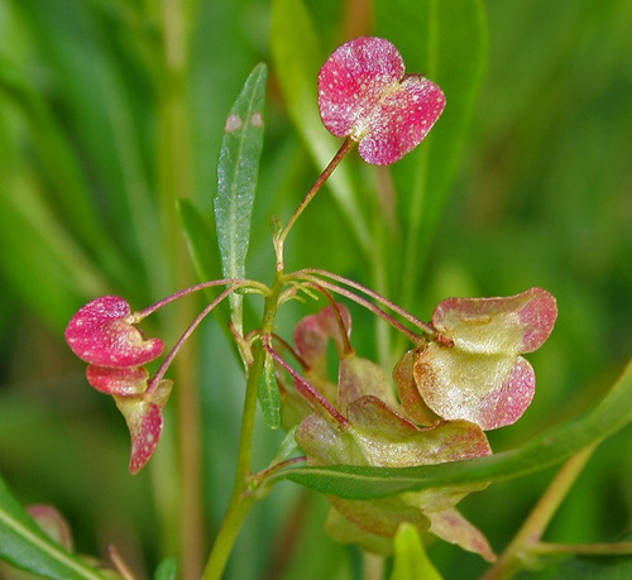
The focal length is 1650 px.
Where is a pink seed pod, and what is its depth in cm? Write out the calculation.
Pixel: (377, 100)
Endpoints: (331, 54), (419, 143)
Apparent span = sqrt((419 - 331)^2 + (143 - 54)^2) = 125 px
Real span ≈ 1.3 cm
Distance = focal length * real span / apparent span = 1650 * 1.3 / 125 = 17.2 cm
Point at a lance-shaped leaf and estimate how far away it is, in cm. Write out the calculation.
Pixel: (240, 180)
Endpoints: (235, 326), (261, 63)
Apparent span = sqrt((261 - 235)^2 + (326 - 63)^2) = 264 px
Real span ≈ 3.0 cm
Distance = focal length * real span / apparent span = 1650 * 3.0 / 264 = 18.8 cm
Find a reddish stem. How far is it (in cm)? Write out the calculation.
Pixel: (370, 295)
Endpoints: (305, 268), (435, 330)
Apparent span = sqrt((435 - 305)^2 + (330 - 268)^2) = 144 px
Real span ≈ 1.5 cm
Distance = focal length * real span / apparent span = 1650 * 1.5 / 144 = 17.2 cm
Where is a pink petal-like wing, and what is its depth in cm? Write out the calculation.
Pixel: (498, 321)
Endpoints: (432, 324), (556, 316)
Apparent span = sqrt((556 - 432)^2 + (324 - 316)^2) = 124 px
Real span ≈ 1.3 cm
Distance = focal length * real span / apparent span = 1650 * 1.3 / 124 = 17.3 cm
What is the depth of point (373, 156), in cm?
17.9
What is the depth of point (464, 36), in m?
0.215
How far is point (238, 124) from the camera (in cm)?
19.1
